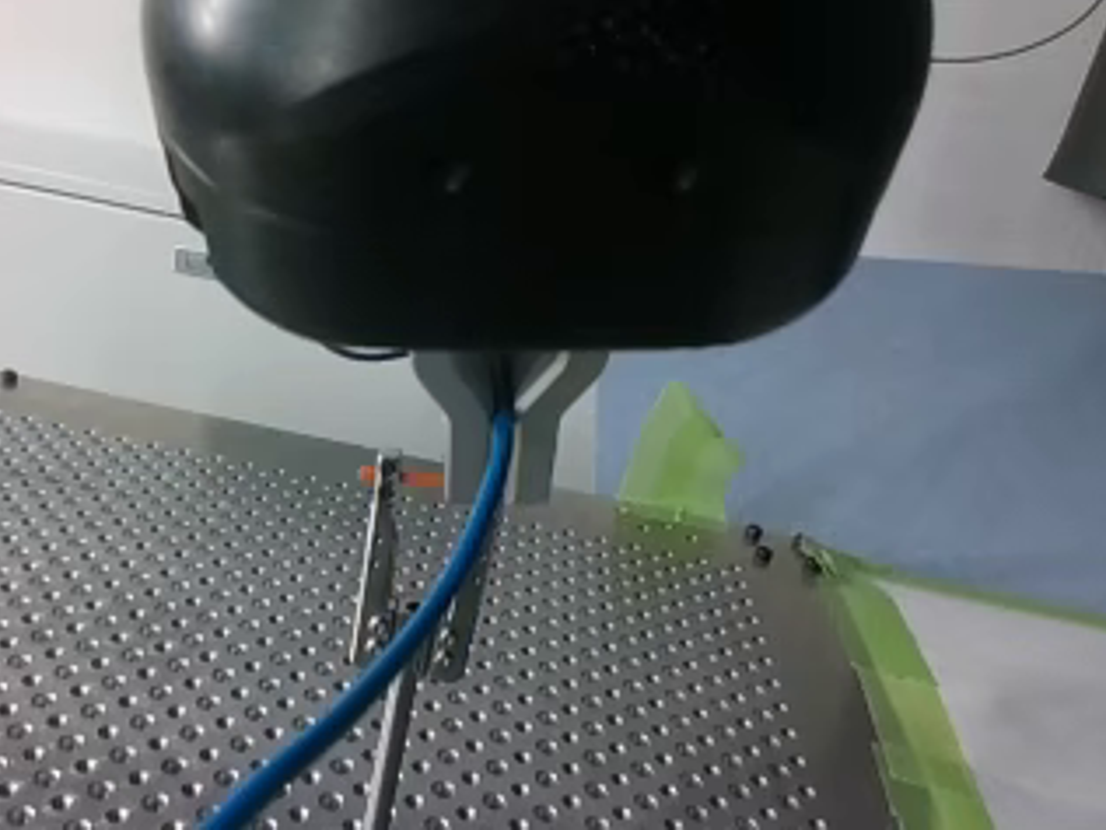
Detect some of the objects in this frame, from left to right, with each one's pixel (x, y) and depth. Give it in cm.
- slim metal post: [393, 733], 30.5 cm
- green tape: [684, 467], 71.5 cm
- green tape: [929, 782], 46.9 cm

